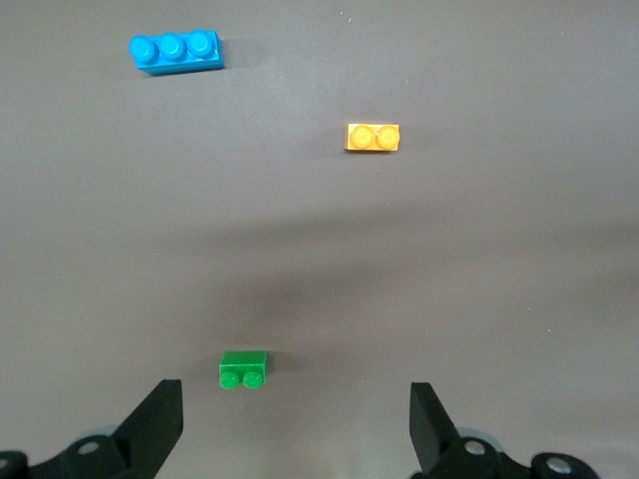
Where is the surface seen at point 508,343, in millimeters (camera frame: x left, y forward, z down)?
(-289, 597, 155)

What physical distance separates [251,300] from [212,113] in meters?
0.257

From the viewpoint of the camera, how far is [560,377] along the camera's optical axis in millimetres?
620

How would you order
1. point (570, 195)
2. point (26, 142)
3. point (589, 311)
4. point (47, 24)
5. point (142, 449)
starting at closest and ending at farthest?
point (142, 449), point (47, 24), point (26, 142), point (570, 195), point (589, 311)

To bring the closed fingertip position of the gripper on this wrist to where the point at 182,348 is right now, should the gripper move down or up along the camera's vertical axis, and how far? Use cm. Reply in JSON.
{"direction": "down", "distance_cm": 9.1}

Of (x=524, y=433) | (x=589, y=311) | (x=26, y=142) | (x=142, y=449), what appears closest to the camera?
(x=142, y=449)

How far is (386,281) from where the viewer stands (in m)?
0.557

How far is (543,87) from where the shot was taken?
506mm

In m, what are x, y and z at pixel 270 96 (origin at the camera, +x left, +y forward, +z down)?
(0.066, 0.484, -0.185)

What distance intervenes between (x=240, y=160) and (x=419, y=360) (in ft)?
1.301

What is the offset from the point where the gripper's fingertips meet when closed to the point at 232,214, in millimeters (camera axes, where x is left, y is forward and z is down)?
(111, 353, -102)

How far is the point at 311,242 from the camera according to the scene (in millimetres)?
535

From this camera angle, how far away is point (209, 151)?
496mm

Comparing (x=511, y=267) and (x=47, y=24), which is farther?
(x=511, y=267)

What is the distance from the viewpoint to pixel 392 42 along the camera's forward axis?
1.571ft

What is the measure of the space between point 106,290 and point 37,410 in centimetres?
22.5

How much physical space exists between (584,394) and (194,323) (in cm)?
63.4

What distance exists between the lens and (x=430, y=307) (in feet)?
1.877

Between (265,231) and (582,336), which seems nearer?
(265,231)

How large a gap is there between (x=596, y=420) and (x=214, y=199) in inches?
28.14

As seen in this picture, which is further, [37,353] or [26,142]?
[37,353]

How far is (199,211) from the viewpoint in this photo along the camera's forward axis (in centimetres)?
51.3

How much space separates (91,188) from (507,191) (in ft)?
1.832

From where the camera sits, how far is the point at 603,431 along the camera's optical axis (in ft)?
2.142

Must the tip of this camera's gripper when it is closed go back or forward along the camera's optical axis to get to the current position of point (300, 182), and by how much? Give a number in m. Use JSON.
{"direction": "forward", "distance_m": 0.349}

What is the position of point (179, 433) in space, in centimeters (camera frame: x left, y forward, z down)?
(6.6, 17.7, 8.7)

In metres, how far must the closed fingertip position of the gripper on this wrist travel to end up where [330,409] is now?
0.483
